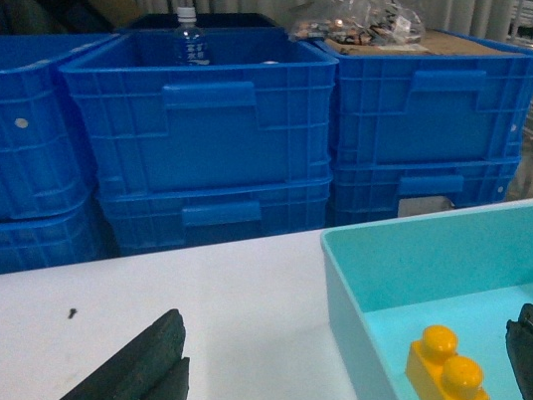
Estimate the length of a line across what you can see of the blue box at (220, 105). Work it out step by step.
Real size: about 29.3 cm
Endpoints: (83, 117), (329, 97)
Size in pixels = sqrt((329 - 83)^2 + (117 - 97)^2) = 247 px
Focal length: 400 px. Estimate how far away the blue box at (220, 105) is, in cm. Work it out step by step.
Depth = focal length * real size / size in pixels = 400 * 29.3 / 247 = 47.4 cm
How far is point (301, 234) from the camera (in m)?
0.538
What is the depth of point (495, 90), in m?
0.586
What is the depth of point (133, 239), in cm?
55.4
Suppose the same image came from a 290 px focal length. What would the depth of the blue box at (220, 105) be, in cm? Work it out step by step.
Depth = focal length * real size / size in pixels = 290 * 29.3 / 247 = 34.4 cm
